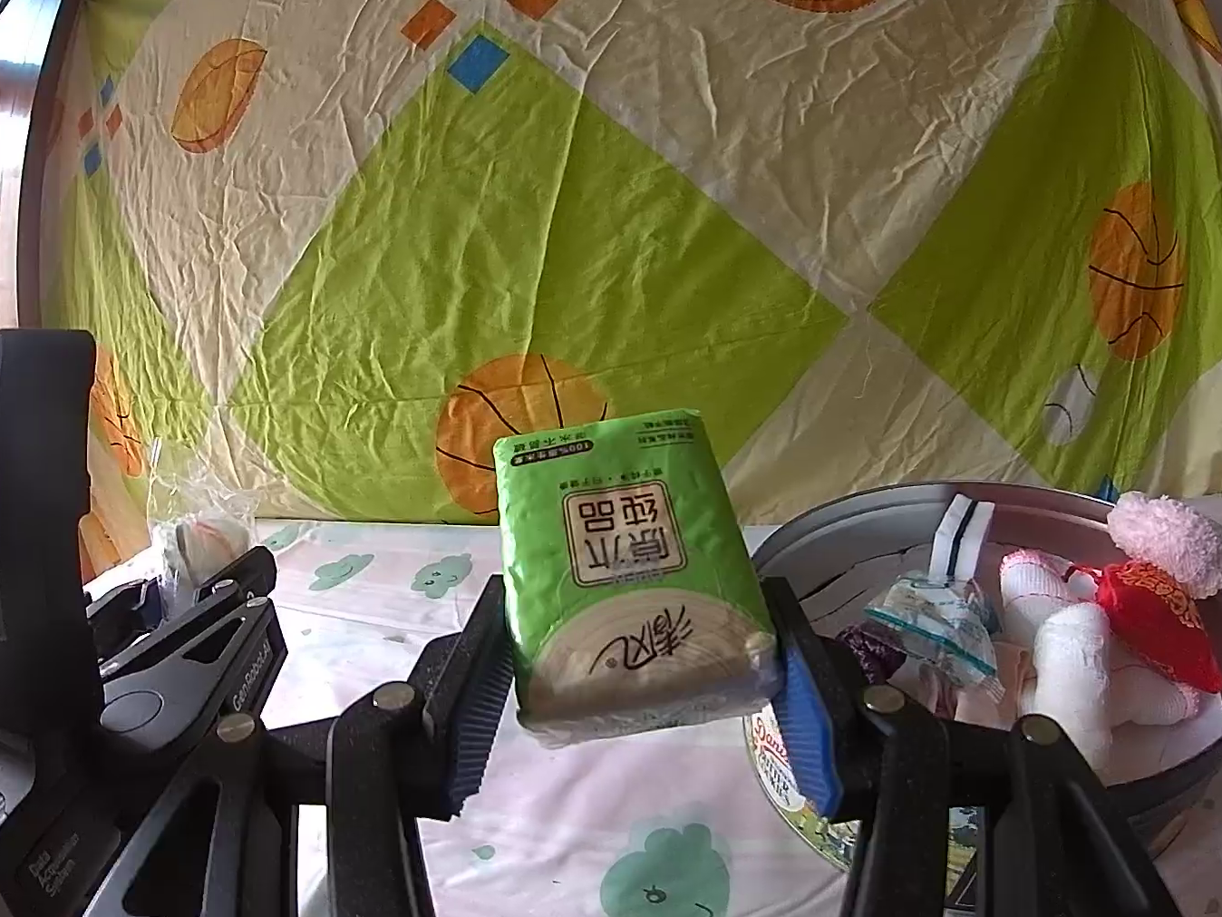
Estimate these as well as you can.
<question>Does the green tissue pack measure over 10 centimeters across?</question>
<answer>Nope</answer>
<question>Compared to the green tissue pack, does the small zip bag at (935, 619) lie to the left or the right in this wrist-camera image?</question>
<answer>Right</answer>
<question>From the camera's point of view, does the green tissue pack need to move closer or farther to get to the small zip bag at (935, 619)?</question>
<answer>Farther</answer>
